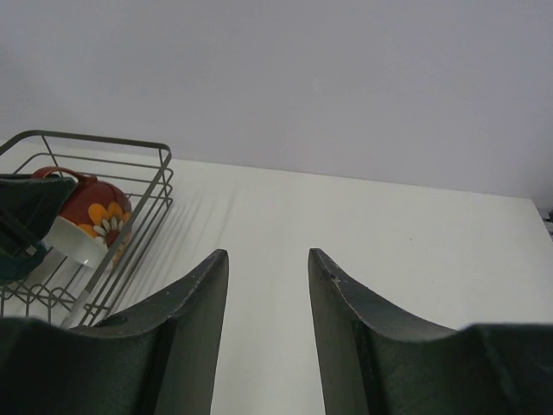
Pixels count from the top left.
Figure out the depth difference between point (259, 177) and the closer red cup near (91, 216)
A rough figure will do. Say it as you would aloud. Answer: twenty-two centimetres
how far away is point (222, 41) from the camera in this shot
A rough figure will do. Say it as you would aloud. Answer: forty-six centimetres
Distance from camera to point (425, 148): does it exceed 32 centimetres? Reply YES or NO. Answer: YES
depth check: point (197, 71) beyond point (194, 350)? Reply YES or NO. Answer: YES
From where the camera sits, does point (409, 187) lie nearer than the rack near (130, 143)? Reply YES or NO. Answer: NO
